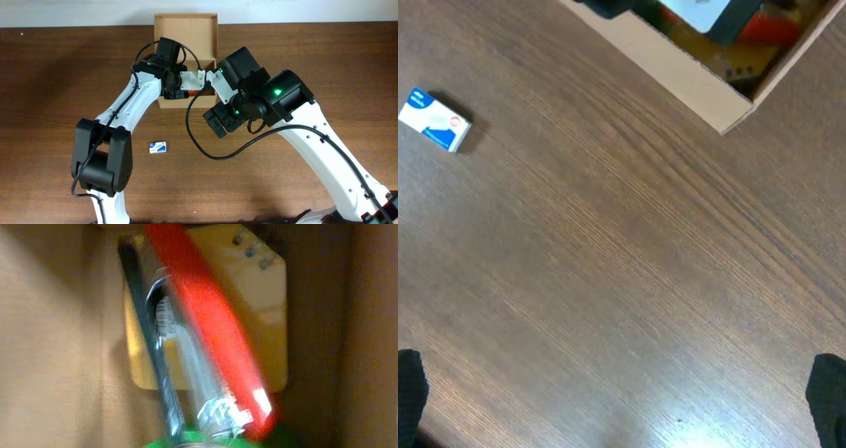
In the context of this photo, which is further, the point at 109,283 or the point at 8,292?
the point at 109,283

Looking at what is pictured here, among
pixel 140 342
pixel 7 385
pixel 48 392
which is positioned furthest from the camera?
pixel 140 342

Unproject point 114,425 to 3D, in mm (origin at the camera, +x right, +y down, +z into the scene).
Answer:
(-51, 54, 192)

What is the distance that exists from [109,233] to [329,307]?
12.0 cm

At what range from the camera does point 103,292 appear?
0.185m

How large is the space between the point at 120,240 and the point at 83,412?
93mm

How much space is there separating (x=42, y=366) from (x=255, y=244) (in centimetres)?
10.9

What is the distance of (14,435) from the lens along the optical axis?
0.421 ft

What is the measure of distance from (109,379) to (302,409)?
107 millimetres

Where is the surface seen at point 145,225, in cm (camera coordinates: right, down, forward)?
(-2.4, -4.9, 15.0)

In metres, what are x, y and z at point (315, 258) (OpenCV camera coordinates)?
(0.053, -0.035, 0.157)

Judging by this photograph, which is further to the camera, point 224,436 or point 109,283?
point 109,283

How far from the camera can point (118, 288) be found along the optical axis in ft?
0.615

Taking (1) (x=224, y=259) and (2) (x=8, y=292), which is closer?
(2) (x=8, y=292)

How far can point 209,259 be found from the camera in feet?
0.512

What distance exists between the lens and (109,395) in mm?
190

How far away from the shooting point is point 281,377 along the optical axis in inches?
5.99

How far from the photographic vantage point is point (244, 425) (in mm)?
123

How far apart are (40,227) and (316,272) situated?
0.406ft

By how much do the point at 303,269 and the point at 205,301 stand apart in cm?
5.5

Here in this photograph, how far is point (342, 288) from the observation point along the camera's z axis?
0.154 meters

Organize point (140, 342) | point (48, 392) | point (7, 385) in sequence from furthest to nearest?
point (140, 342), point (48, 392), point (7, 385)

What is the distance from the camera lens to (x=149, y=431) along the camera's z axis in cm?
18.8
